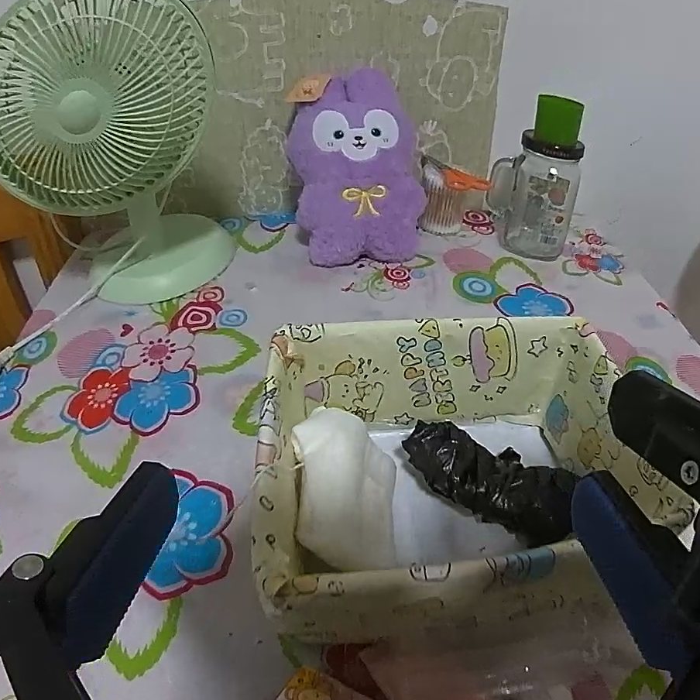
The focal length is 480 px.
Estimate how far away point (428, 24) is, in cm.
47.2
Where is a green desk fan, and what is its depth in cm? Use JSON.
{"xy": [93, 77], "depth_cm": 27.1}
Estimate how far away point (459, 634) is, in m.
0.21
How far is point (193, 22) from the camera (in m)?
0.29
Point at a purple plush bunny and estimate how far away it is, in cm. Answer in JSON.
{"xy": [351, 144], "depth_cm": 46.2}
